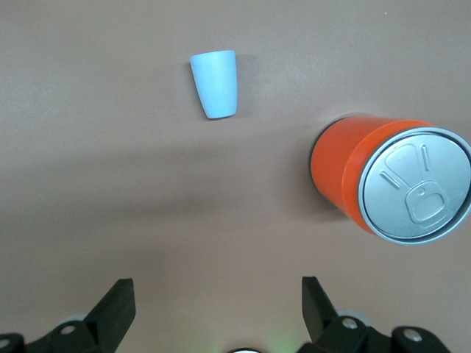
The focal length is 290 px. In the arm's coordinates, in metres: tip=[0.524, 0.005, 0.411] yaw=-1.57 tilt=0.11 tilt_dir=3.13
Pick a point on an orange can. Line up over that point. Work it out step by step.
Orange can: at (396, 174)
Spot straight below the gripper: (229, 160)
Offset right in the image ≈ 0.223 m
Offset up in the image ≈ 0.012 m, ignoring height (the point only appears below the landing spot because of the viewpoint)
Image right, in the arm's axes = (cos(yaw), sin(yaw)) = (cos(-1.57), sin(-1.57)) = (0.001, -1.000)
Image up, in the arm's axes = (-sin(yaw), cos(yaw)) = (1.000, 0.001)
Move = offset right * image right + offset up * image up = 0.223 * (0.001, -1.000) + 0.012 * (1.000, 0.001) = (0.012, -0.223) m
Target = tip + move = (0.524, 0.005) + (0.012, -0.223) = (0.536, -0.218) m
Length of the move = sqrt(0.012^2 + (-0.223)^2) = 0.223 m
Lined up before moving (within 0.02 m)? 0.223 >= 0.02, so no
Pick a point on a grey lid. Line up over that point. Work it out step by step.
Grey lid: at (414, 195)
Spot straight below the gripper: (229, 160)
Offset right in the image ≈ 0.252 m
Offset up in the image ≈ -0.017 m
Image right, in the arm's axes = (cos(yaw), sin(yaw)) = (cos(-1.57), sin(-1.57)) = (0.001, -1.000)
Image up, in the arm's axes = (-sin(yaw), cos(yaw)) = (1.000, 0.001)
Move = offset right * image right + offset up * image up = 0.252 * (0.001, -1.000) + (-0.017) * (1.000, 0.001) = (-0.017, -0.252) m
Target = tip + move = (0.524, 0.005) + (-0.017, -0.252) = (0.507, -0.247) m
Length of the move = sqrt((-0.017)^2 + (-0.252)^2) = 0.253 m
Lined up before moving (within 0.02 m)? 0.253 >= 0.02, so no
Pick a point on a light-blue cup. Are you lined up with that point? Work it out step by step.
Light-blue cup: at (215, 70)
Spot straight below the gripper: (229, 160)
Offset right in the image ≈ -0.020 m
Offset up in the image ≈ 0.162 m
Image right, in the arm's axes = (cos(yaw), sin(yaw)) = (cos(-1.57), sin(-1.57)) = (0.001, -1.000)
Image up, in the arm's axes = (-sin(yaw), cos(yaw)) = (1.000, 0.001)
Move = offset right * image right + offset up * image up = -0.020 * (0.001, -1.000) + 0.162 * (1.000, 0.001) = (0.162, 0.020) m
Target = tip + move = (0.524, 0.005) + (0.162, 0.020) = (0.686, 0.025) m
Length of the move = sqrt(0.162^2 + 0.020^2) = 0.163 m
Lined up (within 0.02 m)? 0.163 >= 0.02, so no
